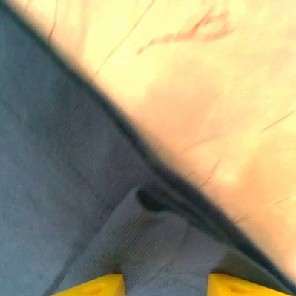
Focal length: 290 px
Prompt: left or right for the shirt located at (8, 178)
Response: For the shirt located at (8, 178), it's left.

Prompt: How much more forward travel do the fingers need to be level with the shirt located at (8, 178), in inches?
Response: 0.7 in from the fingertips.

